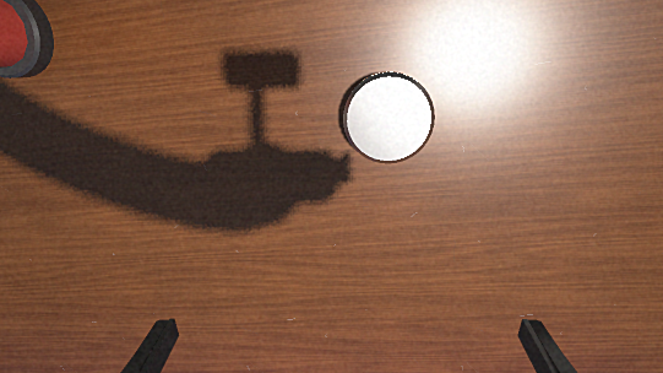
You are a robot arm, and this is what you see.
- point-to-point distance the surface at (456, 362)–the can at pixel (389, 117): 0.323 m.
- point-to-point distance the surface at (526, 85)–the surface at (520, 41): 0.041 m.
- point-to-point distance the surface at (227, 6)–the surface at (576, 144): 0.367 m.
